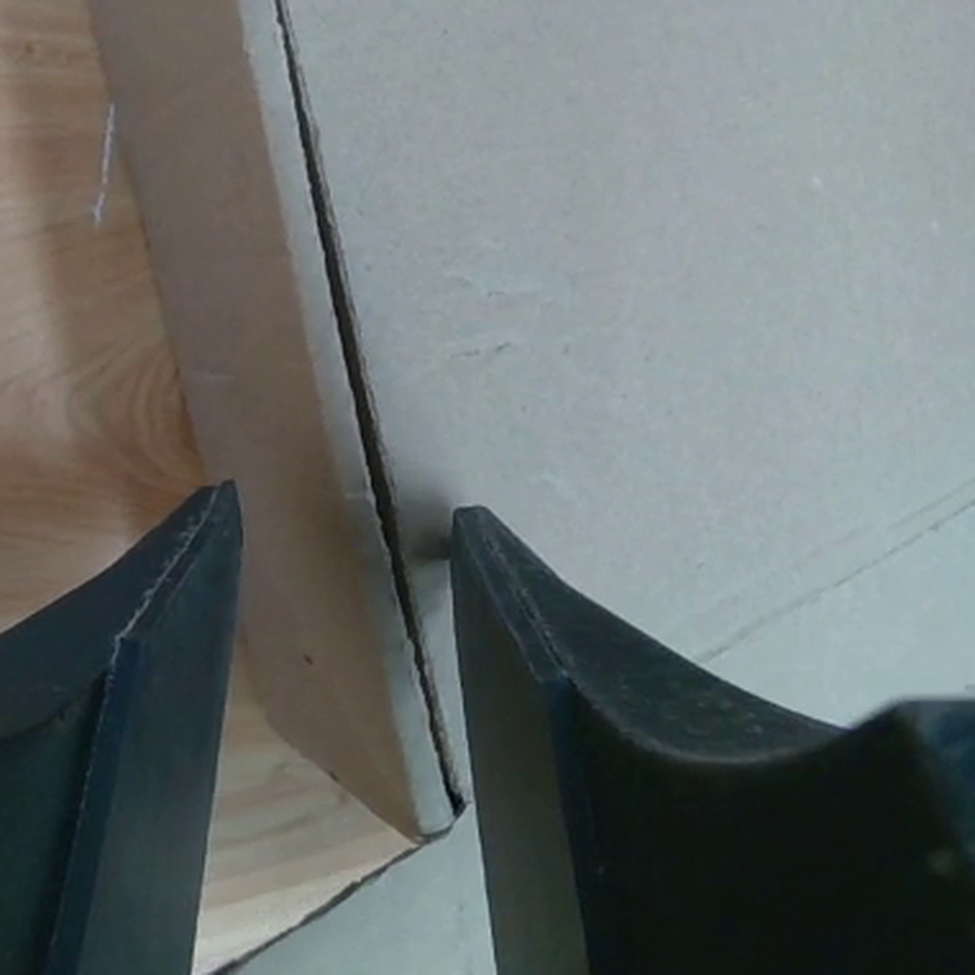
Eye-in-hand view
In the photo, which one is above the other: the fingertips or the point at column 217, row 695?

The fingertips appear above the point at column 217, row 695 in the photo.

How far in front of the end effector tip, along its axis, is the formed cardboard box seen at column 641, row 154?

Something like 5.3 centimeters.

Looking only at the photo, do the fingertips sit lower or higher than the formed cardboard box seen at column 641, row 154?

In the photo, the fingertips appear lower than the formed cardboard box seen at column 641, row 154.

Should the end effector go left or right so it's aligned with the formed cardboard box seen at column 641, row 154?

My answer: right.

